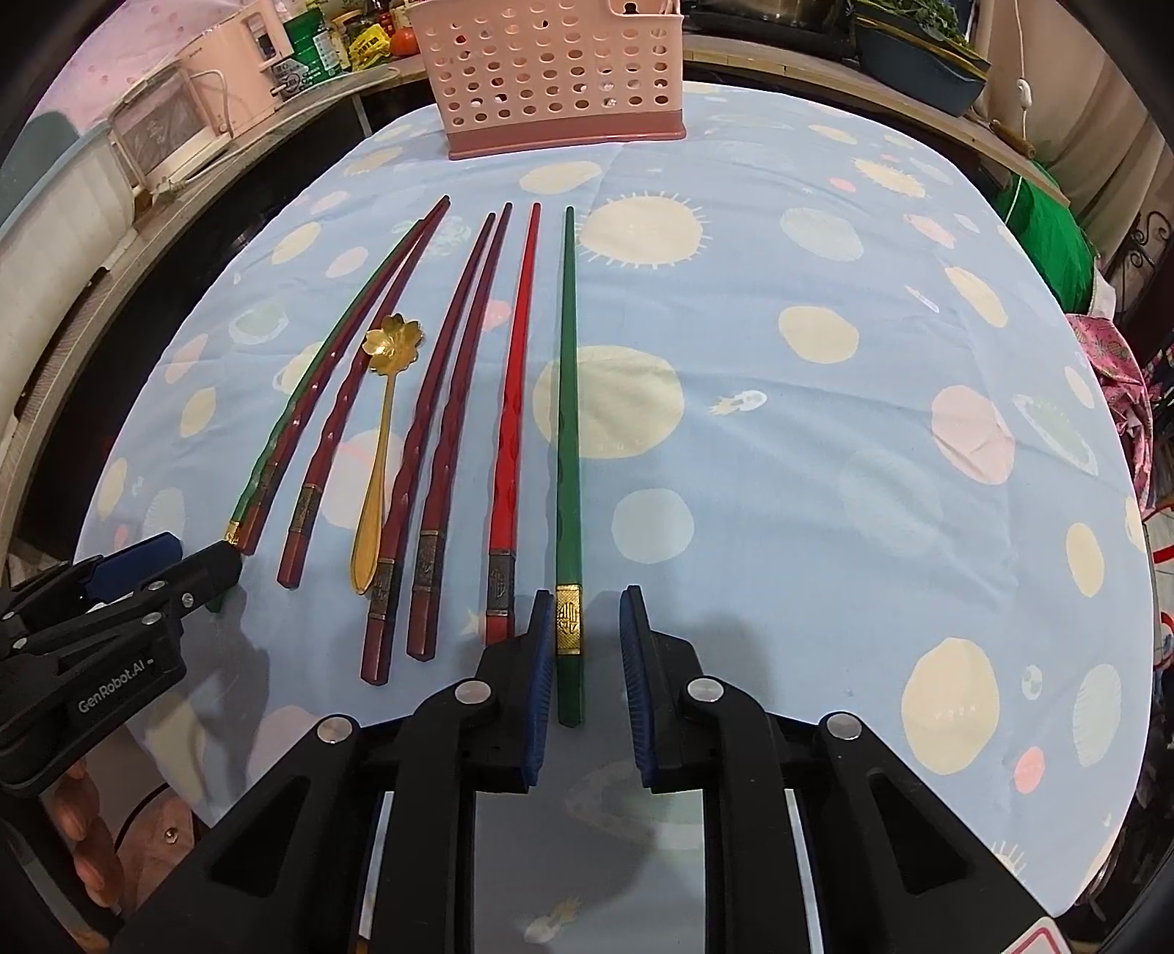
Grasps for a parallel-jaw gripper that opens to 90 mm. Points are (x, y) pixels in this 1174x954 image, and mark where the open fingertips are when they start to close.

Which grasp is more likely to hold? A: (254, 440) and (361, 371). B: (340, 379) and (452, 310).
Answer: B

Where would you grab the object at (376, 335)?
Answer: [[350, 374], [442, 313]]

